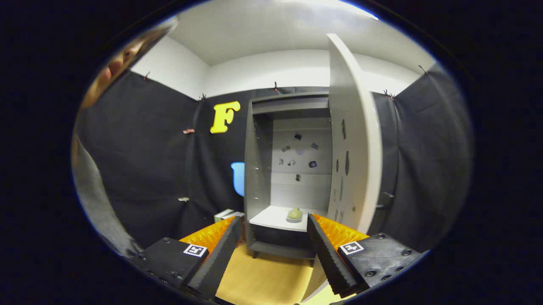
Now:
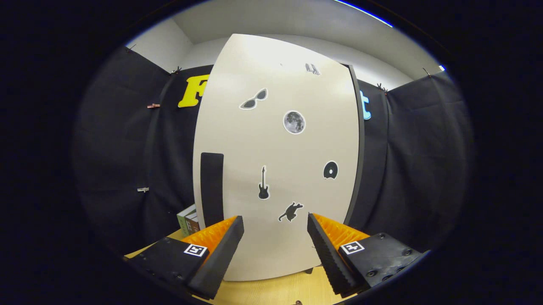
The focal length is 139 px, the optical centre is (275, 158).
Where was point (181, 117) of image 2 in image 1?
[214, 141]
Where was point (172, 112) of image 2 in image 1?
[205, 136]
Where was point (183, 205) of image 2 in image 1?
[217, 211]
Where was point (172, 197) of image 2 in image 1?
[208, 205]
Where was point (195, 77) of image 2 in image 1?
[220, 105]
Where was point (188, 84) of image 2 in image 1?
[215, 112]
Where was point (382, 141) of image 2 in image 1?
[391, 148]
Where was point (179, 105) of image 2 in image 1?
[211, 131]
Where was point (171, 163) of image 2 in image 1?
[209, 177]
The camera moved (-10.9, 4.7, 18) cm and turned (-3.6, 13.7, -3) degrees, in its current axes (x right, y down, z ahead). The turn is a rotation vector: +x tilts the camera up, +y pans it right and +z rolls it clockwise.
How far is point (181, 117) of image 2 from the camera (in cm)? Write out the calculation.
Match in image 1: (214, 141)
Lens distortion: too large to triangulate
Depth ≈ 69.8 cm
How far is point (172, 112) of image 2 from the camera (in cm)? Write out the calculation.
Match in image 1: (205, 136)
Lens distortion: too large to triangulate
Depth ≈ 69.3 cm
